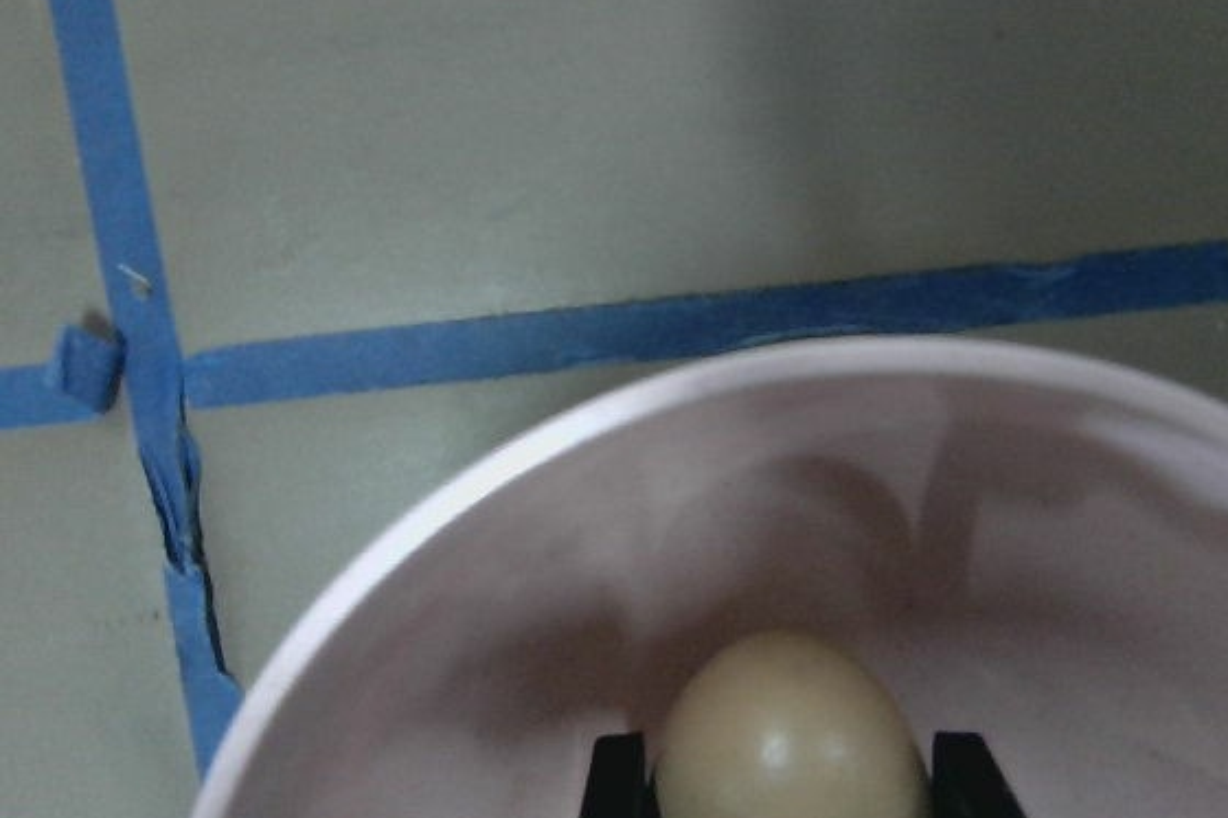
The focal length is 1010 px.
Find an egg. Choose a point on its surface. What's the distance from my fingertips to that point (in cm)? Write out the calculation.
Where the fingertips would meet: at (786, 797), depth ≈ 16.0 cm
Egg: at (792, 786), depth ≈ 13.5 cm
Forward = object depth - fingertip depth = 13.5 - 16.0 = -2.5 cm
Right of the fingertips ≈ -0.1 cm
Down from the fingertips ≈ -1.1 cm
Distance = √(forward² + right² + down²) = √((-2.5)² + (-0.1)² + (-1.1)²) = 2.7 cm
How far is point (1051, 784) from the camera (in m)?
0.163
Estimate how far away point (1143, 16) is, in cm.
15.6
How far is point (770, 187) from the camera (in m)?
0.159
